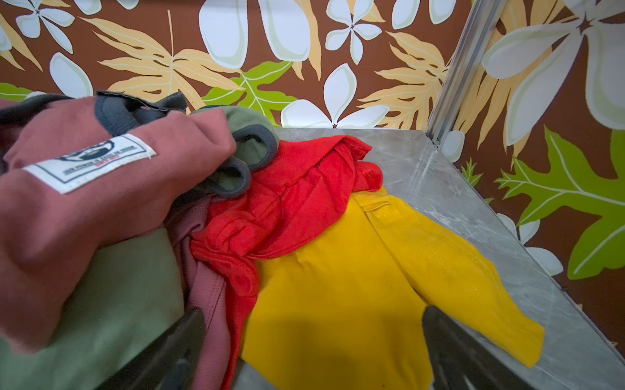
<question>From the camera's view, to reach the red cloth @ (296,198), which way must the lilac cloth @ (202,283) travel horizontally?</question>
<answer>Right</answer>
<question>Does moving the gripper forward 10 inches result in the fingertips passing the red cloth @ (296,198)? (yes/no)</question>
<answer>Yes</answer>
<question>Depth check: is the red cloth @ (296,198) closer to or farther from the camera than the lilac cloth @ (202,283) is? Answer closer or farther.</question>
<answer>Farther</answer>
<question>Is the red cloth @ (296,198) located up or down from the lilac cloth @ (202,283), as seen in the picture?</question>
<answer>Up</answer>
